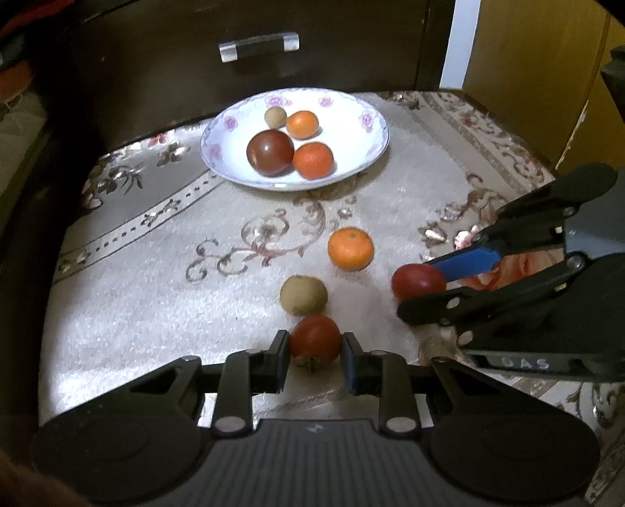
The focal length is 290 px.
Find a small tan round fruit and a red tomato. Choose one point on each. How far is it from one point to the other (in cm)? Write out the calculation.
Small tan round fruit: pixel (302, 295), depth ≈ 17.3 cm
Red tomato: pixel (413, 280), depth ≈ 16.8 cm
Gap in the image plane ≈ 6.7 cm
Depth gap = 17.3 − 16.8 = 0.5 cm
Distance = √(gap in the image plane² + depth gap²) = √(6.7² + 0.5²) = 6.7 cm
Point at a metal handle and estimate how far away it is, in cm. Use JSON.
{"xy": [287, 41], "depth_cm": 24.7}
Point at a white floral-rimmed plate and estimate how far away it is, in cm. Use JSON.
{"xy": [354, 129], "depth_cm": 27.8}
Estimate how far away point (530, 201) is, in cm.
13.3
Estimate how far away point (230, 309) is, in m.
0.19
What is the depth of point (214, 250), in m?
0.21
